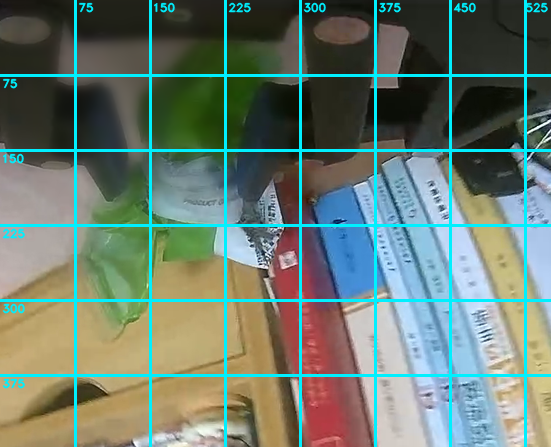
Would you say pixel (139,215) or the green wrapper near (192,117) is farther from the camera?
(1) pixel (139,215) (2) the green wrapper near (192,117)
(1)
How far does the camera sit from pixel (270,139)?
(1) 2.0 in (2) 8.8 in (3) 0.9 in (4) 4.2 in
(4)
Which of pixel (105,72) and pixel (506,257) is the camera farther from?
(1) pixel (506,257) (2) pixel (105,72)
(1)
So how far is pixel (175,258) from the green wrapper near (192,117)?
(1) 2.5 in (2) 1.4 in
(1)
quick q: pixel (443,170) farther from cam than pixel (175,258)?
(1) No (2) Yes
(2)
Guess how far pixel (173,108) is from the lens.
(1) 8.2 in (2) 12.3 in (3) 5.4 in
(3)
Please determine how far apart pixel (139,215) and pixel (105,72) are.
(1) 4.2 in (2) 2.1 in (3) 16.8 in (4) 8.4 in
(2)
